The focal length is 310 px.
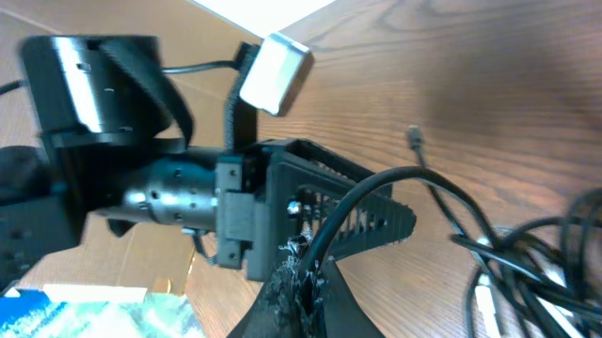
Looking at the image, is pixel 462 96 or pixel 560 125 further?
pixel 462 96

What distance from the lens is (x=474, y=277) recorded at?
0.282 meters

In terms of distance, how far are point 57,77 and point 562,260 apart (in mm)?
362

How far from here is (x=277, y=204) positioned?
0.483ft

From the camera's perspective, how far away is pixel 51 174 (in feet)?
0.557

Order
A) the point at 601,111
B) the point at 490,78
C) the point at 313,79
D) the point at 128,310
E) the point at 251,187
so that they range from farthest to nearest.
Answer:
the point at 128,310 → the point at 313,79 → the point at 490,78 → the point at 601,111 → the point at 251,187

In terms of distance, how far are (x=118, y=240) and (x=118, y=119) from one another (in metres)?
0.782

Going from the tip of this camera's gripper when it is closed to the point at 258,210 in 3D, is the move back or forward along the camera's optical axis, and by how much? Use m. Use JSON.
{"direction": "forward", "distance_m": 0.056}

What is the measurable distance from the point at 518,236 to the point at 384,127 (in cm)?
21.8

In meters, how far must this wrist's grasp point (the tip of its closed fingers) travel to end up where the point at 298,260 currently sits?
0.016

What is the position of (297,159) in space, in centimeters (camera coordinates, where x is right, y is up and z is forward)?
(0.0, 0.4, 15.4)

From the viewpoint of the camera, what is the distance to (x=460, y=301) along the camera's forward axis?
28.6 centimetres

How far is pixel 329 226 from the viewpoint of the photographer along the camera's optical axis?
0.305ft

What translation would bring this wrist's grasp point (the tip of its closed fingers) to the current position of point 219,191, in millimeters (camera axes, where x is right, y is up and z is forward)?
(-40, 23, 62)

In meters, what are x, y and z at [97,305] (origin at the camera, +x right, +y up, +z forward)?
(-0.545, -0.375, 0.820)

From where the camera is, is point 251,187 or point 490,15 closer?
point 251,187

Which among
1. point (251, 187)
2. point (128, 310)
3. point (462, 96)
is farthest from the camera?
point (128, 310)

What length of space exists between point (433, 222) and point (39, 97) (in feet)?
1.130

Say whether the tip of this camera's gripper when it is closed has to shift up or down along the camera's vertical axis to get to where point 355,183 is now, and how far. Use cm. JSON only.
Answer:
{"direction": "up", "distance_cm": 2.7}

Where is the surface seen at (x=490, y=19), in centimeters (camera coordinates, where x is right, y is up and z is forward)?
(21.5, 16.6, 33.7)

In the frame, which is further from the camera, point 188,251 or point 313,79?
point 188,251

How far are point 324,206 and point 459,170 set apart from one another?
217 mm

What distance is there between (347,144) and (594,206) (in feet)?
0.975

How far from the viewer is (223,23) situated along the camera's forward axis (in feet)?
2.856

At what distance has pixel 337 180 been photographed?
0.156m

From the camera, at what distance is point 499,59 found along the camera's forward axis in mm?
318

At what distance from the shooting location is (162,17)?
79.1cm
